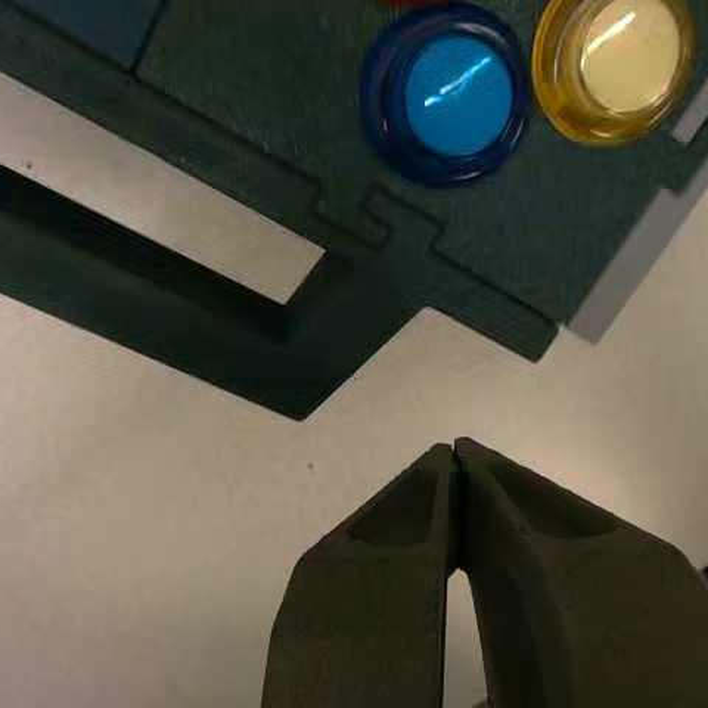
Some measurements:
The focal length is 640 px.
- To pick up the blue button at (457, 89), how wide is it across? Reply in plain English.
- It measures about 0.020m.
